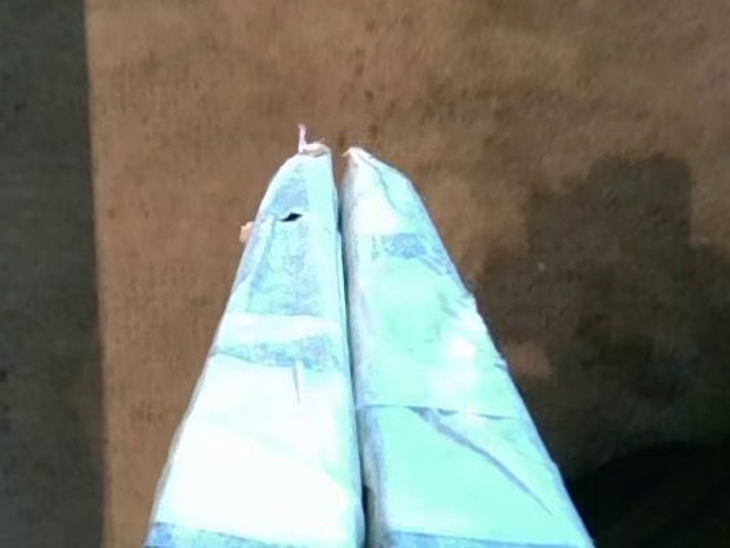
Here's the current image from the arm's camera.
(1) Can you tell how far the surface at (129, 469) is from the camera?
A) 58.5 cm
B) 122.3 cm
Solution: A
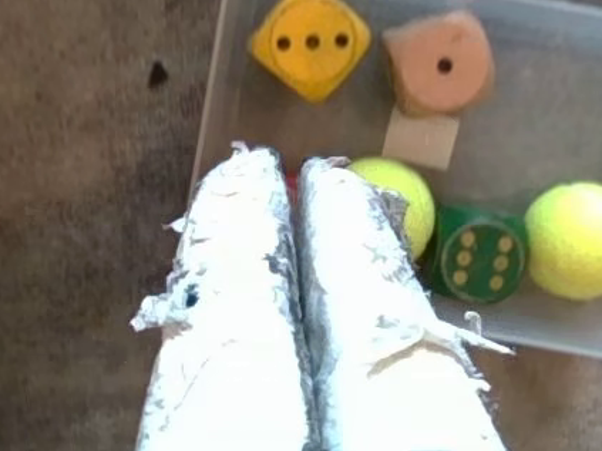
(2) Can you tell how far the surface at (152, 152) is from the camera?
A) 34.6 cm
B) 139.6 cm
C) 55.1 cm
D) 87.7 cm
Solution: C
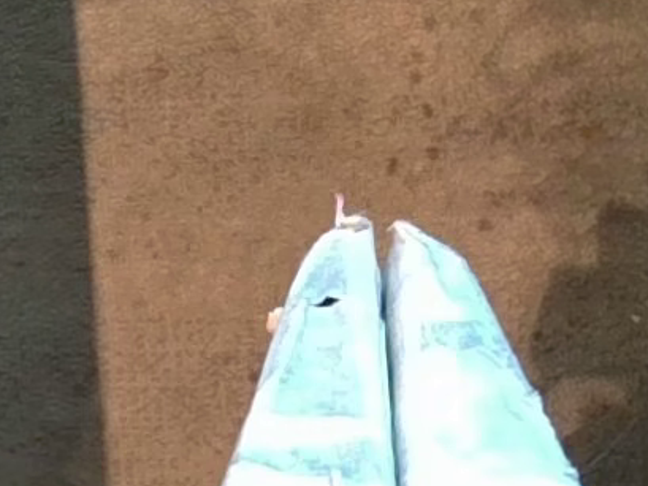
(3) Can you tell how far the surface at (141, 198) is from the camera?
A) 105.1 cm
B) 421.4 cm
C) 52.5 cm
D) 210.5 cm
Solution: C
